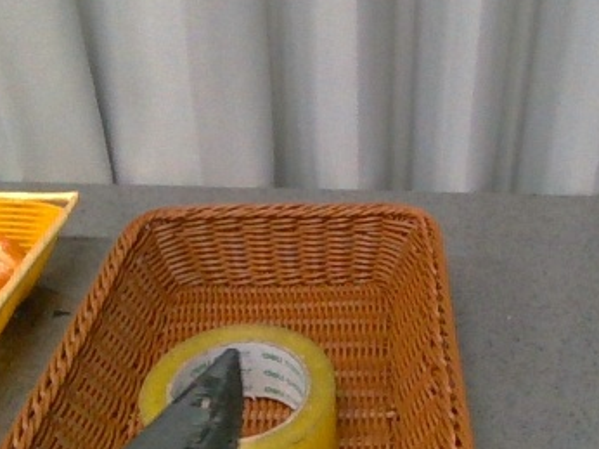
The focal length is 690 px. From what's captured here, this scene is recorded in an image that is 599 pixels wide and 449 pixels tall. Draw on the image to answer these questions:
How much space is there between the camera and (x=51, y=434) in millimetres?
393

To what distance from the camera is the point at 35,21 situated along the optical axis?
2.144 ft

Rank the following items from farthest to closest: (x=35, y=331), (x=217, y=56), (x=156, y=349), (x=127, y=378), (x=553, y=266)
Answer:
(x=217, y=56) > (x=553, y=266) > (x=35, y=331) > (x=156, y=349) > (x=127, y=378)

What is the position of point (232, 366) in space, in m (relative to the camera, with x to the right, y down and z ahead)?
(-0.009, 0.019, 0.095)

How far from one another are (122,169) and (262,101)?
0.584ft

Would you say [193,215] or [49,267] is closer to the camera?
[193,215]

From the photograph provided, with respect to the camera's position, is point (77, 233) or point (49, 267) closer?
point (49, 267)

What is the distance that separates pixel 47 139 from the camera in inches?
28.81

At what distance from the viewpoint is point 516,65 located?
67.7cm

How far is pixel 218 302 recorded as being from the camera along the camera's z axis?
0.552 metres

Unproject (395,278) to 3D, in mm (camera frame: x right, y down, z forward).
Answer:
(77, 43, 545)

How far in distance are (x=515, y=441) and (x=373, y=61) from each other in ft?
1.278

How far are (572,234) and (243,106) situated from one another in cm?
34.7

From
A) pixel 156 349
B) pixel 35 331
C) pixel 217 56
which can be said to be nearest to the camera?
pixel 156 349

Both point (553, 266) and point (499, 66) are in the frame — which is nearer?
point (553, 266)

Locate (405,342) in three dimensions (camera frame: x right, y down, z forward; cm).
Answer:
(7.3, 8.0, 46.7)

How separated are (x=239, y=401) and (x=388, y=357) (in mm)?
395

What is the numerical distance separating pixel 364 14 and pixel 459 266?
250 millimetres

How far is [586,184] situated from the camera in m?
0.699

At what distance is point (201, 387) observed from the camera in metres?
0.089

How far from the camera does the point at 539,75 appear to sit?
67.7 centimetres

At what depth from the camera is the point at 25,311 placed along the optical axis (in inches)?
22.68

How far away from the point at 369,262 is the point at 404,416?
0.161 metres
